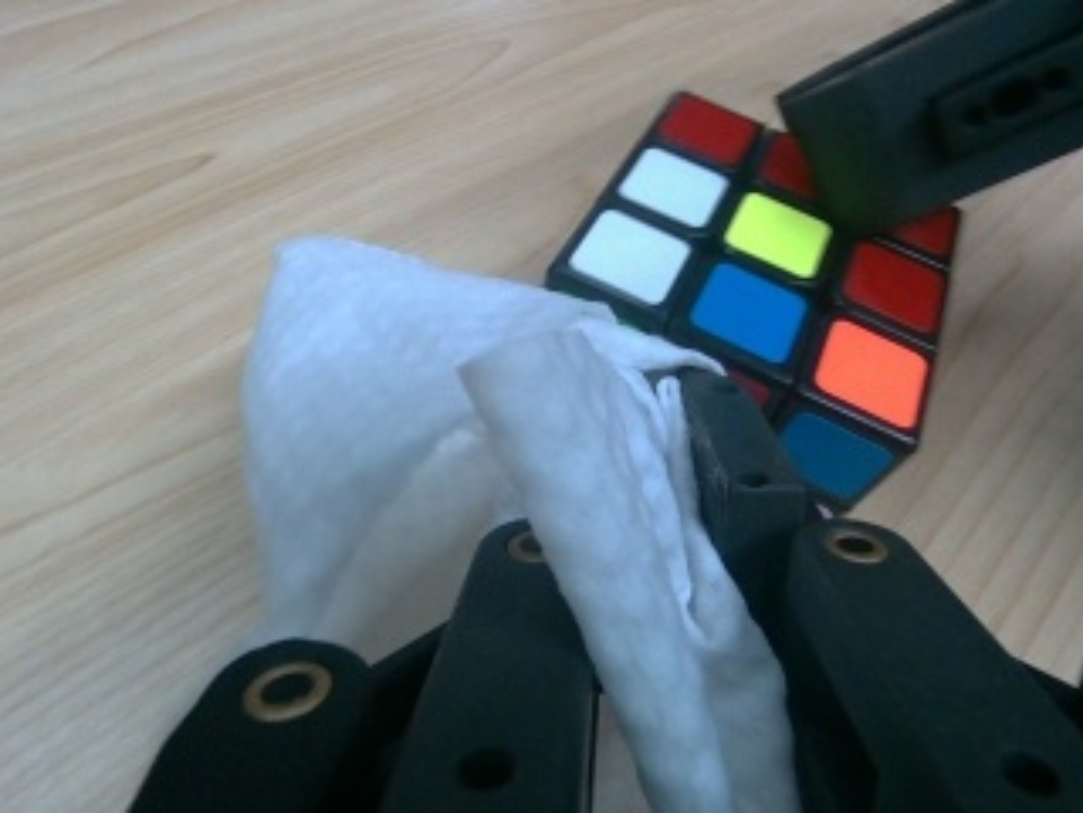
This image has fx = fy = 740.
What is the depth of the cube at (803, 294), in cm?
11.4
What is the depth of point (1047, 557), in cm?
16.0
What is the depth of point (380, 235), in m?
0.176
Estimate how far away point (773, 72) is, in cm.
24.7
